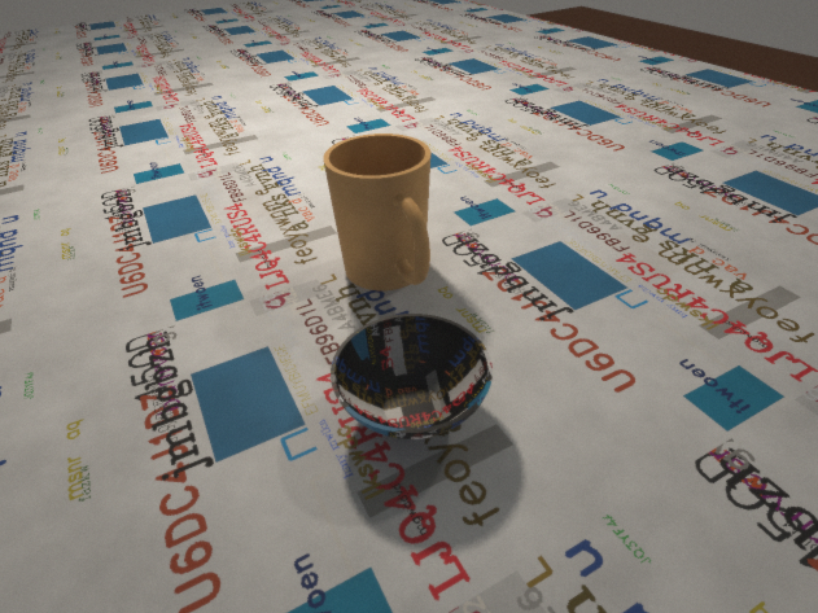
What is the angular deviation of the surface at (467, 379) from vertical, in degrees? 38
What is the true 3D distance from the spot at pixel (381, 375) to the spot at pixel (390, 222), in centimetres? 10.7
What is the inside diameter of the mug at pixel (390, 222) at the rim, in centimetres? 6.7
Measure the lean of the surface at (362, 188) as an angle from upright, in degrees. 3
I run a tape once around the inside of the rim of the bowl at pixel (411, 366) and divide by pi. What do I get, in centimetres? 8.3
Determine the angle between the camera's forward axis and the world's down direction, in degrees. 50
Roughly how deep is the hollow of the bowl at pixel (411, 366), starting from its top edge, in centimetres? 3.4
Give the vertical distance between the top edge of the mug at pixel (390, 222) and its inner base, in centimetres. 9.3
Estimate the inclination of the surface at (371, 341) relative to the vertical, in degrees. 28
